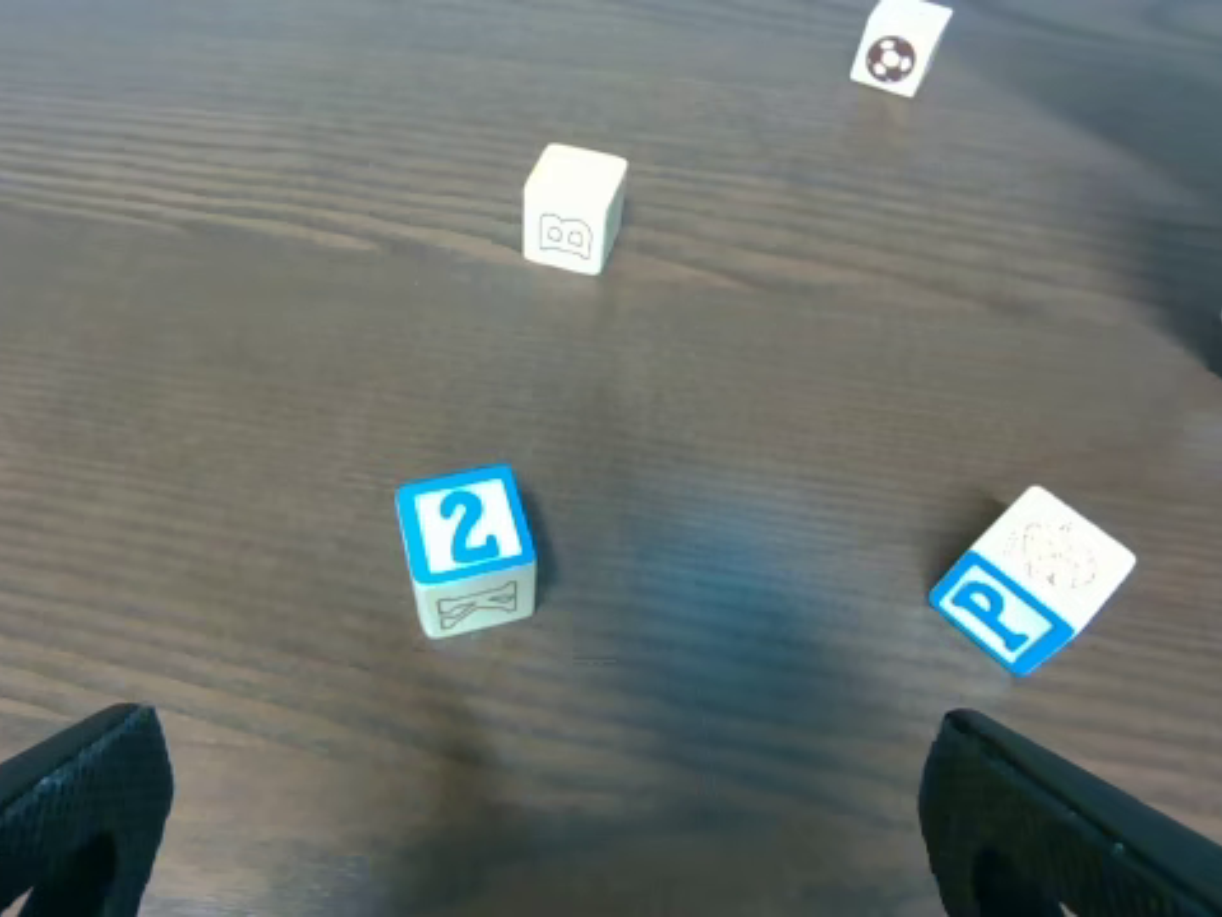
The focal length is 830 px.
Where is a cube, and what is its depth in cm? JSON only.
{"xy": [1045, 569], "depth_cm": 20.0}
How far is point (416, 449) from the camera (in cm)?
25.4
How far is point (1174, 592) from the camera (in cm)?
23.0
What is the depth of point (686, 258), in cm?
30.8
